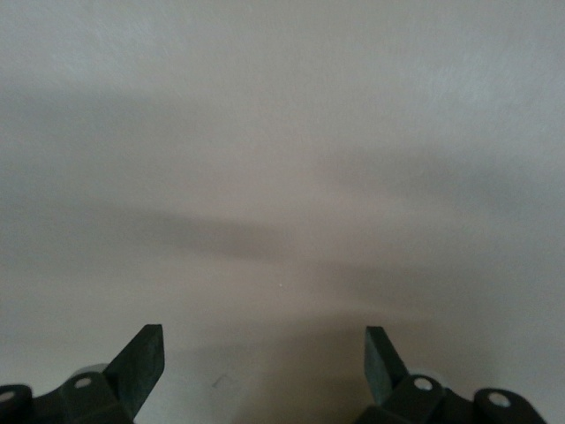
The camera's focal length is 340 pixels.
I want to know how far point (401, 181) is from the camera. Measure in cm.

Point (401, 181) appears at a camera distance of 25.8 cm.

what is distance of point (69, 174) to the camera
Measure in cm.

By my estimate, point (69, 174) is 26.0 cm from the camera.

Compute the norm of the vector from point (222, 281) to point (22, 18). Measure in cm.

The real-world distance between point (222, 281) and point (22, 18) is approximately 23.1 cm.

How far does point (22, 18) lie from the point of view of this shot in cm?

Measured from the camera, point (22, 18) is 22.7 cm away.

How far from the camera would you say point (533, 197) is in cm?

The image puts point (533, 197) at a depth of 26.0 cm.

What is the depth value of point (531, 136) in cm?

Relative to the camera, point (531, 136) sits at a depth of 24.4 cm.

